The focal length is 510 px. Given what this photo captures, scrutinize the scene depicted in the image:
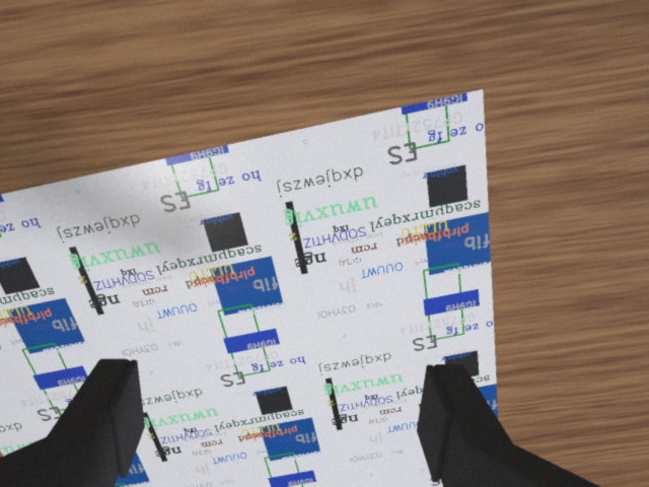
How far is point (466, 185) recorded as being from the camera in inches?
6.92

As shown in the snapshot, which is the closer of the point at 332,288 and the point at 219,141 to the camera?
the point at 219,141

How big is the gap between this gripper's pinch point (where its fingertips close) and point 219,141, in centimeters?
8.1

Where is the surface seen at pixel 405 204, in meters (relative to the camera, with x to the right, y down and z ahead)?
(0.027, -0.013, 0.176)

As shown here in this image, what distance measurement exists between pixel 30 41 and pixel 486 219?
0.513 feet

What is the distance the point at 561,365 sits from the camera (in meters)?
0.213

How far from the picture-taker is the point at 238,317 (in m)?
0.189

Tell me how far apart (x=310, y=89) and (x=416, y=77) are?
3.3 cm

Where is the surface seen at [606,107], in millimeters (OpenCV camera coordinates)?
(90, -44, 169)

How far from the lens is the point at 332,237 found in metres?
0.179

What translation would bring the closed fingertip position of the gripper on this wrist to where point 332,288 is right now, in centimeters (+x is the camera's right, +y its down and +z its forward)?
(1.4, -2.3, 5.6)

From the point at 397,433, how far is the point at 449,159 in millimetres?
121

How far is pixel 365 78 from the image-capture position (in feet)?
0.518

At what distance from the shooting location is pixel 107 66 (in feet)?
0.487

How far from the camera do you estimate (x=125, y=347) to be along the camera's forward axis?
190mm

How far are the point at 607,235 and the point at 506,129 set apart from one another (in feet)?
0.191

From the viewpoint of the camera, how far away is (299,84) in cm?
15.6

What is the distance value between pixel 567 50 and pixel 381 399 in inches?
5.62

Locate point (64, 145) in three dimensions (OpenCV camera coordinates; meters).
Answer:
(-0.083, -0.031, 0.157)

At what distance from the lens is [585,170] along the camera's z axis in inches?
7.00

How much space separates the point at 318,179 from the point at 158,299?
74 mm
